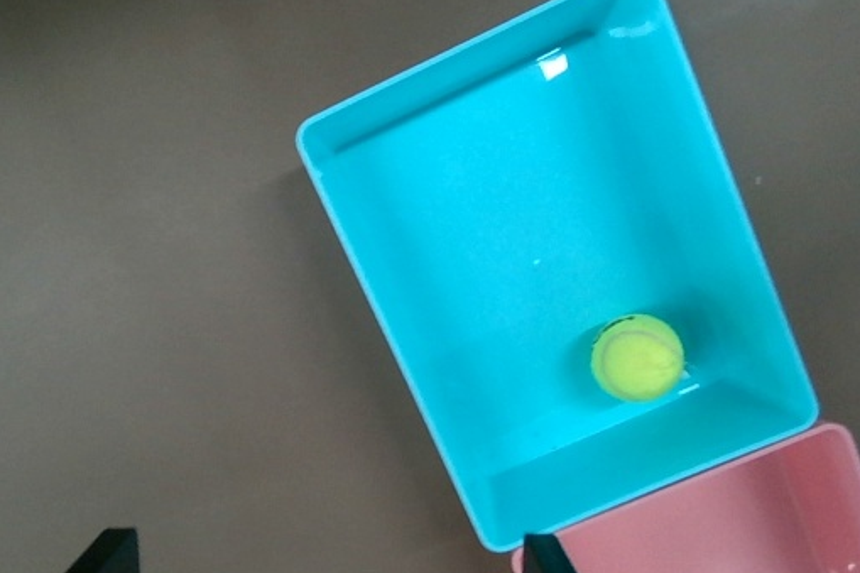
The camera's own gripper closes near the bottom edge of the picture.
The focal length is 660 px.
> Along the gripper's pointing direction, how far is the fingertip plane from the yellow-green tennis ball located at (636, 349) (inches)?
12.1 inches
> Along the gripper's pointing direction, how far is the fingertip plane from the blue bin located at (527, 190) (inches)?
14.3 inches
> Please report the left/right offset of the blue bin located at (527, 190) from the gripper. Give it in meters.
right by 0.131 meters
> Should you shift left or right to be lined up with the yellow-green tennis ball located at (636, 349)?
right
